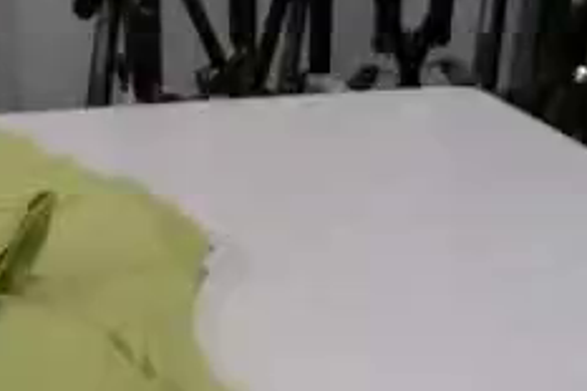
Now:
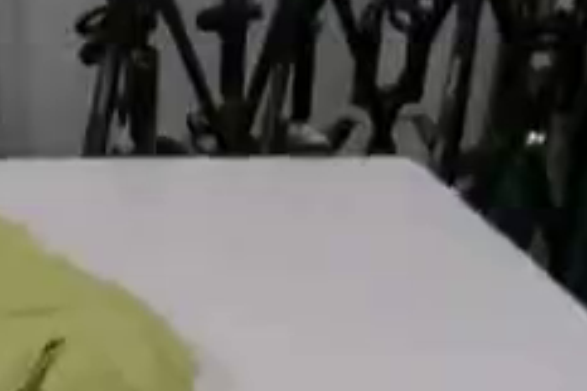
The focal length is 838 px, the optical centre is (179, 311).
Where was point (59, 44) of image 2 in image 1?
[50, 6]
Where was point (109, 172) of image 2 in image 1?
[116, 118]
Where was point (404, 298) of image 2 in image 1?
[507, 242]
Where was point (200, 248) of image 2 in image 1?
[234, 197]
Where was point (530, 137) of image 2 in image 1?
[579, 72]
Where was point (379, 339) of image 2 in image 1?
[489, 295]
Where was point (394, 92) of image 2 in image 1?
[419, 34]
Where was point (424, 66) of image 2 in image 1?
[451, 5]
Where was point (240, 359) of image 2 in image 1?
[308, 332]
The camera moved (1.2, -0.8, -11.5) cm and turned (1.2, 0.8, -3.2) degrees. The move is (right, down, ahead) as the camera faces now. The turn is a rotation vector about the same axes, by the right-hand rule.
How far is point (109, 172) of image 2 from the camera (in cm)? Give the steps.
Same point in image 1: (116, 118)
Lens distortion: small
Corrected for the turn = (116, 118) rotated by (-1.2, -0.8, 3.2) degrees = (115, 133)
Disparity in y = 133 - 172 = -39 px
Pixels from centre = 133 - 311 = -178 px
Depth = (focal length × move down - pixels from centre × move ahead) / disparity = (838 × (-0.8) - (-178) × (-11.5)) / (-39) = (-670.4 - 2047) / (-39) = -2717.4 / (-39) = 69.7 cm
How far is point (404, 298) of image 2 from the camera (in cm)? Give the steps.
Same point in image 1: (507, 242)
Lens distortion: small
Corrected for the turn = (507, 242) rotated by (-1.2, -0.8, 3.2) degrees = (496, 278)
Disparity in x = 496 - 404 = 92 px
Pixels from centre = 496 - 179 = 317 px
Depth = (focal length × move right - pixels from centre × move ahead) / disparity = (838 × 1.2 - 317 × (-11.5)) / 92 = (1005.6 - (-3645.5)) / 92 = 4651.1 / 92 = 50.6 cm
